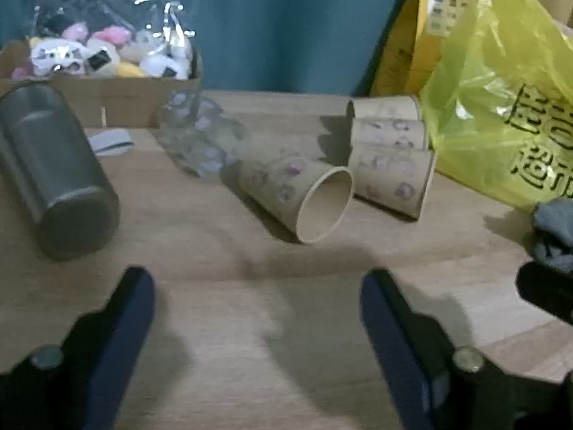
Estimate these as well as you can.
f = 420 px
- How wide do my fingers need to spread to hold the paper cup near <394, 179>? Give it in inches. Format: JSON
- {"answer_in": 2.1}
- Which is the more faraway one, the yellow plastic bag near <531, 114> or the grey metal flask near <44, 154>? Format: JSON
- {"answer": "yellow plastic bag"}
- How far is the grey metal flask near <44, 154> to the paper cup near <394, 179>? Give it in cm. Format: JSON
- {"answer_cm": 29.8}
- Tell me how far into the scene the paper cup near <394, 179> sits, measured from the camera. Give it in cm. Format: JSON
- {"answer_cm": 37.2}
